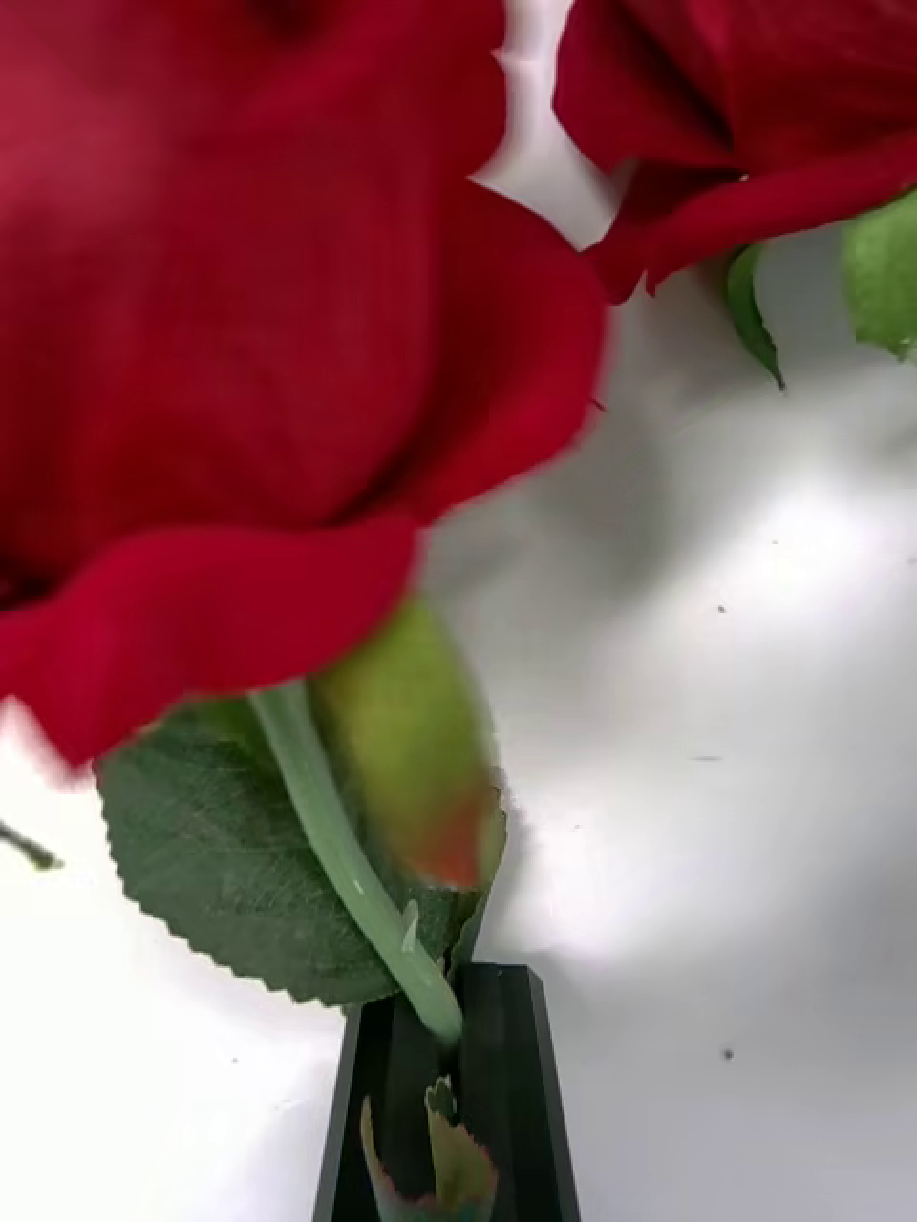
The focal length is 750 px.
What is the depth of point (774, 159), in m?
0.069
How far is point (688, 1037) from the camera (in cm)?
10.5
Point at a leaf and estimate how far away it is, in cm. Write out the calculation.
Location: (879, 260)
Edges: (879, 209), (879, 346)
Span in pixels = 346 − 209 = 137 px
Real span ≈ 1.1 cm
Depth = focal length × real span / span in pixels = 750 × 1.1 / 137 = 6.0 cm
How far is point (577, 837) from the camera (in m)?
0.105
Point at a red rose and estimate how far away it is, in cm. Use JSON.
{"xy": [736, 96], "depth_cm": 6.5}
